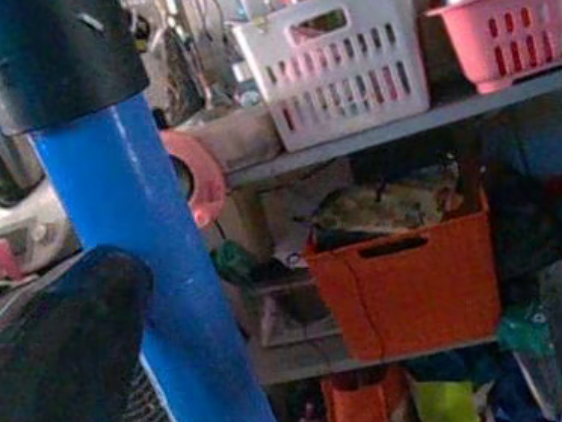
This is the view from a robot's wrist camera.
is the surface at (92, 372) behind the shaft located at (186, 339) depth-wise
No.
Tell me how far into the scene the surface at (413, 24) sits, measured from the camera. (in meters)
Somewhere near 0.803 meters.
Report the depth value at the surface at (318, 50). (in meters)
Around 0.837 meters.
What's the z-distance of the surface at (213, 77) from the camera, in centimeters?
110.9 centimeters.
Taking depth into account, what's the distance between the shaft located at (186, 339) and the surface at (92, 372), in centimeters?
approx 3.3 centimeters
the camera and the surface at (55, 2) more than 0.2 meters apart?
No.
